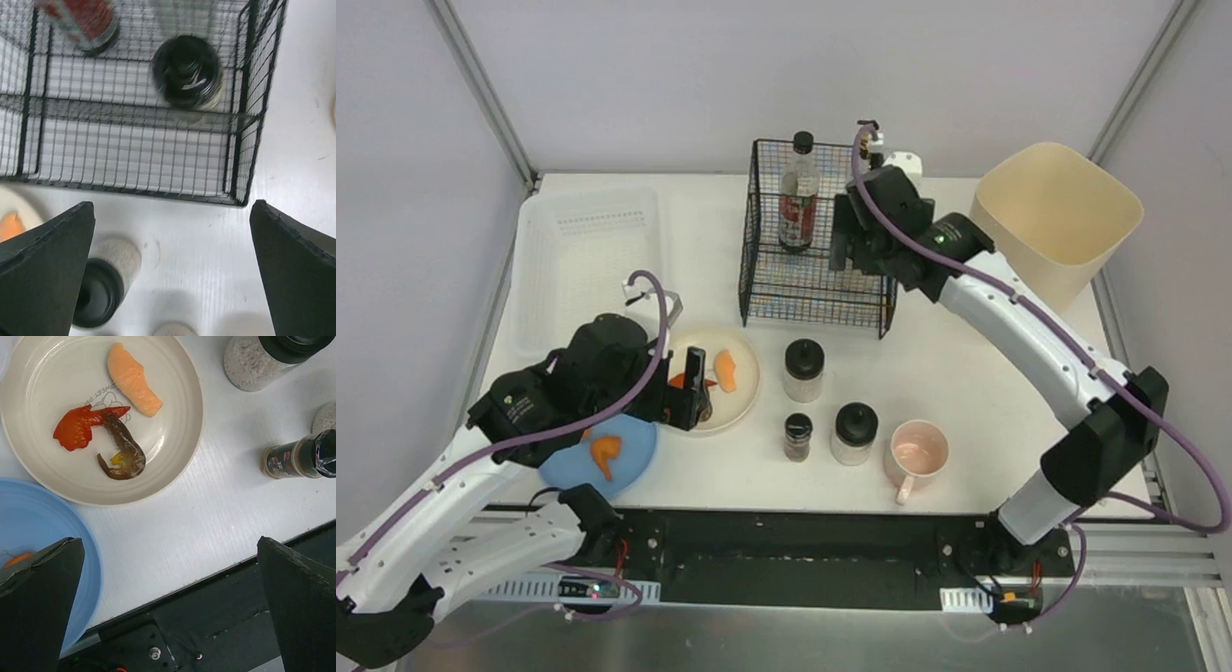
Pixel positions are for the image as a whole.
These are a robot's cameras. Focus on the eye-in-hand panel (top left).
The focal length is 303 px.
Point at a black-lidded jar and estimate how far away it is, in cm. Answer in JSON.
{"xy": [186, 72], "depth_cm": 22.9}
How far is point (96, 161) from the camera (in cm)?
38.9
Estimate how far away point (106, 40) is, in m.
0.322
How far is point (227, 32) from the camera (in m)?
0.369
